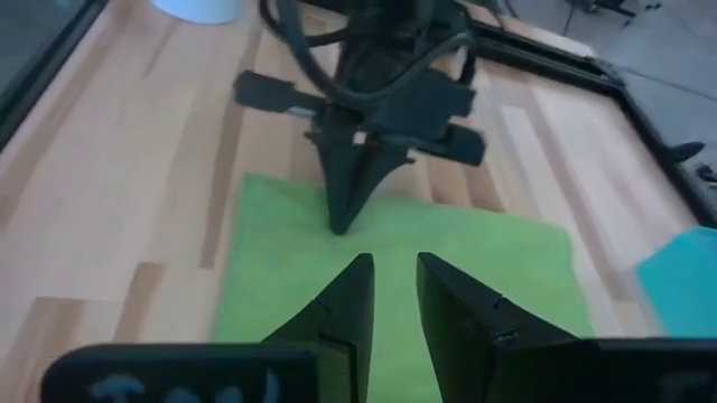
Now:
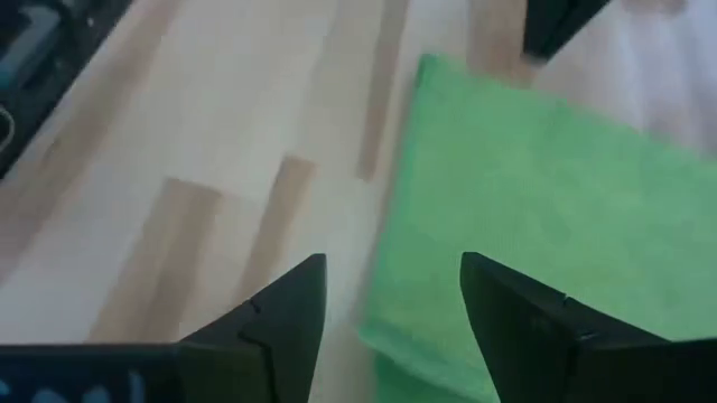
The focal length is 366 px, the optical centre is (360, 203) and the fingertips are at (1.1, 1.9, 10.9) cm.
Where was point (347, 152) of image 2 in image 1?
[191, 252]
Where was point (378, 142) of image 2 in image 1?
[216, 241]
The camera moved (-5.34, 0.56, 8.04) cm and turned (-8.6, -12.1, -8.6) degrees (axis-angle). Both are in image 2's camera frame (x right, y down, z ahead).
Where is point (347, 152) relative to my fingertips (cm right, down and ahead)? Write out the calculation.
Same point in image 1: (191, 252)
Lens distortion: small
With the camera's turn undone = (191, 252) rotated by (8.6, 12.1, 8.6) degrees = (277, 177)
Shift in x = 277 - 347 = -70 px
Pixels from centre = 277 - 360 = -83 px
Depth = (focal length * move right - pixels from centre * move ahead) / shift = (366 * (-5.34) - (-83) * 8.04) / (-70) = (-1954.44 - (-667.32)) / (-70) = -1287.12 / (-70) = 18.4 cm
Right of the camera = (x - centre x) * depth / focal length = (347 - 360) * 18.4 / 366 = -0.7 cm
Down from the camera = (y - centre y) * depth / focal length = (152 - 203) * 18.4 / 366 = -2.6 cm
Offset = (right, down, depth) - fingertips = (-0.7, -2.6, 18.4) - (1.1, 1.9, 10.9) = (-1.8, -4.5, 7.5) cm
Would closing now pinch that exact spot? no
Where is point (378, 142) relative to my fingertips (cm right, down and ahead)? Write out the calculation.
Same point in image 1: (216, 241)
Lens distortion: small
With the camera's turn undone = (216, 241) rotated by (8.6, 12.1, 8.6) degrees = (300, 170)
Shift in x = 300 - 378 = -78 px
Pixels from centre = 300 - 360 = -60 px
Depth = (focal length * move right - pixels from centre * move ahead) / shift = (366 * (-5.34) - (-60) * 8.04) / (-78) = (-1954.44 - (-482.4)) / (-78) = -1472.04 / (-78) = 18.9 cm
Right of the camera = (x - centre x) * depth / focal length = (378 - 360) * 18.9 / 366 = 0.9 cm
Down from the camera = (y - centre y) * depth / focal length = (142 - 203) * 18.9 / 366 = -3.1 cm
Offset = (right, down, depth) - fingertips = (0.9, -3.1, 18.9) - (1.1, 1.9, 10.9) = (-0.2, -5.0, 8.0) cm
Would closing now pinch that exact spot? no
